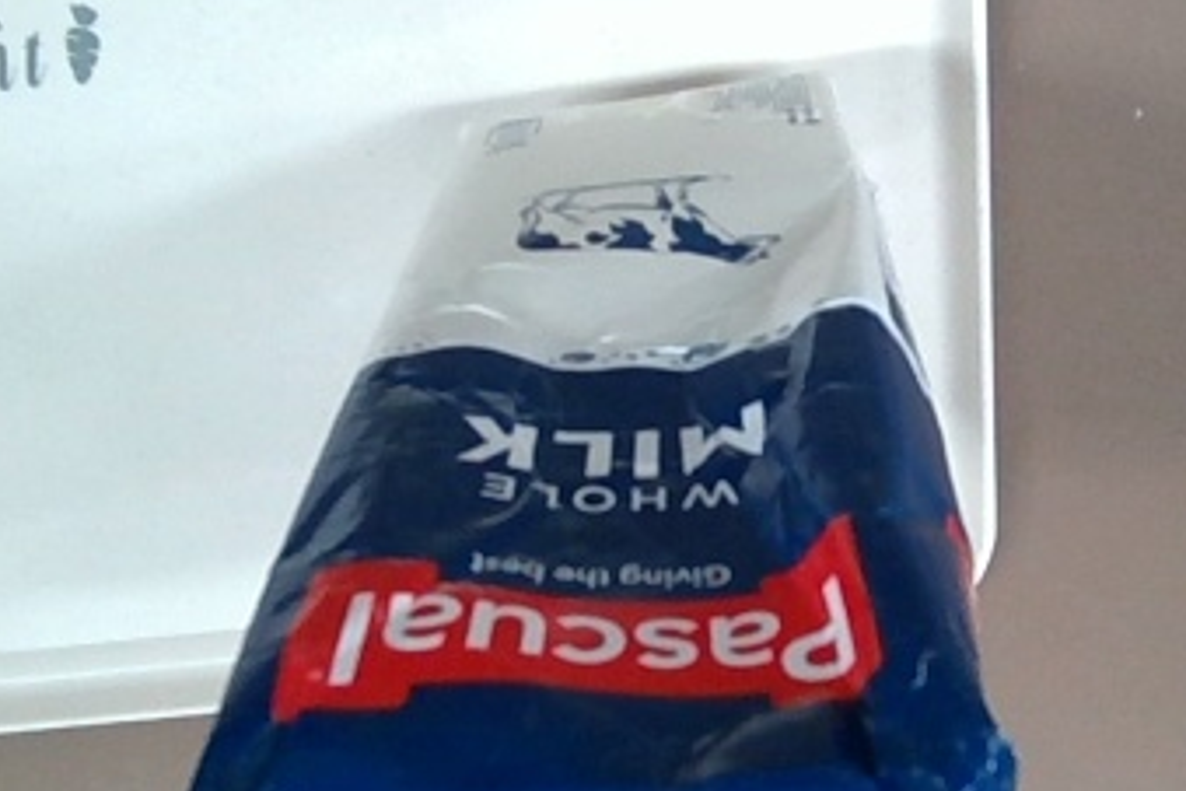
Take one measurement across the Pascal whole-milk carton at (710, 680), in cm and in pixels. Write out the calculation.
Physical span ~ 6.0 cm
Endpoints: (232, 680), (981, 680)
Apparent span = 981 - 232 = 749 px
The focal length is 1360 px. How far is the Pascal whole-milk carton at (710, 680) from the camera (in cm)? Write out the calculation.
Distance from the camera = focal length * physical span / apparent span = 1360 * 6.0 / 749 = 10.9 cm
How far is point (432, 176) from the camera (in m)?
0.31
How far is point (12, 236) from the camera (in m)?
0.31
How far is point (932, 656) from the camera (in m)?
0.11
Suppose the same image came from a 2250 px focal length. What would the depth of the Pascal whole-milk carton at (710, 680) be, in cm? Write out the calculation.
Distance from the camera = focal length * physical span / apparent span = 2250 * 6.0 / 749 = 18.0 cm
